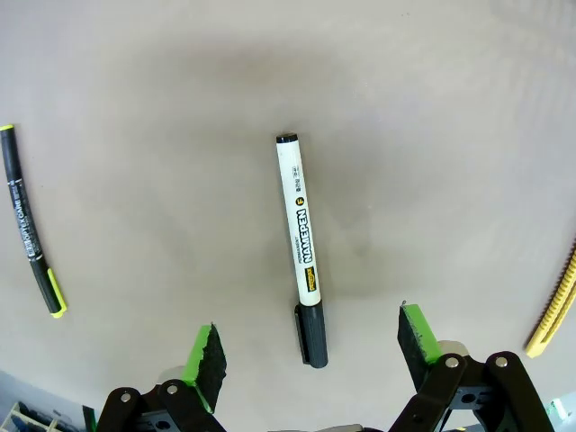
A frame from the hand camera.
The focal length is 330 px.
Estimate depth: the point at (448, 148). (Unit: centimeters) 14.4cm from the camera.
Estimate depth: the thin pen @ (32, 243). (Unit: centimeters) 16.1cm from the camera.
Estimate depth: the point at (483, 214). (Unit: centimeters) 15.7cm from the camera.
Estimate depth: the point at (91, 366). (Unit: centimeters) 21.1cm from the camera.
